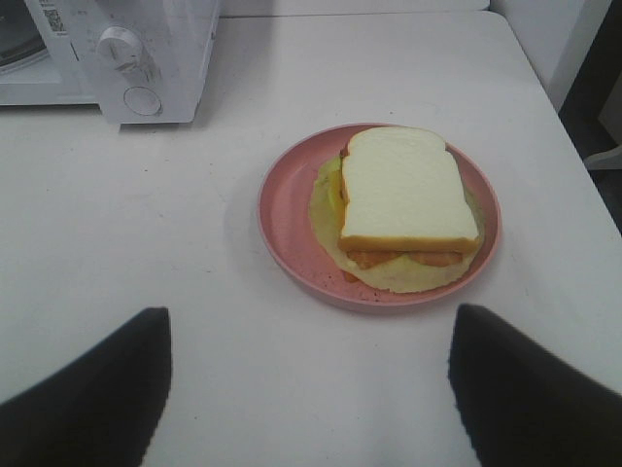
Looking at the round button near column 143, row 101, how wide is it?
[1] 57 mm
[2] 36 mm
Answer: [2]
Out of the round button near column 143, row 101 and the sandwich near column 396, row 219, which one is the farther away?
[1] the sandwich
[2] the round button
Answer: [2]
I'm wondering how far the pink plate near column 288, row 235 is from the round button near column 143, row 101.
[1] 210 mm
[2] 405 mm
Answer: [1]
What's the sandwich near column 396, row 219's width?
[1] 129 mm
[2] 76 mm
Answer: [1]
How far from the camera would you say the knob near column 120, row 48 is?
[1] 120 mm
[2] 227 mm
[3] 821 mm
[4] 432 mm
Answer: [4]
